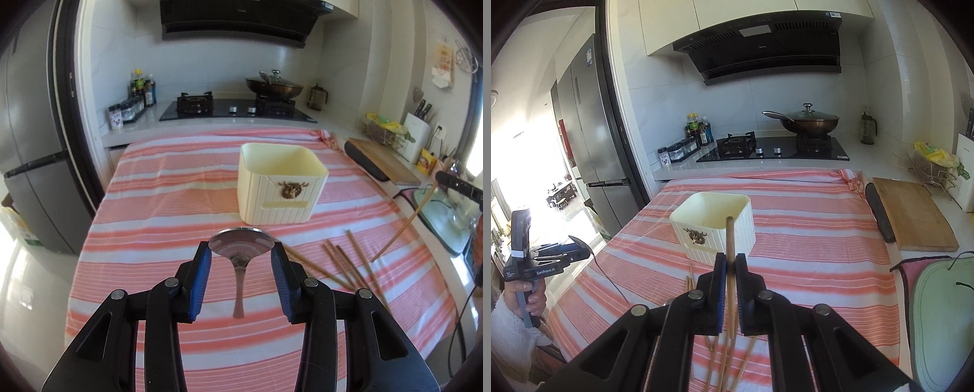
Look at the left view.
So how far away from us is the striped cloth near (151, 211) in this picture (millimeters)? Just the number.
383
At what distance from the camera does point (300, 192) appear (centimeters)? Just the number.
33.0
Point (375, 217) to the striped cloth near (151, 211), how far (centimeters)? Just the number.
57.5
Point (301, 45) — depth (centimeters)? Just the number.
84.6
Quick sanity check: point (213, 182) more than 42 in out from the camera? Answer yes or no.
No
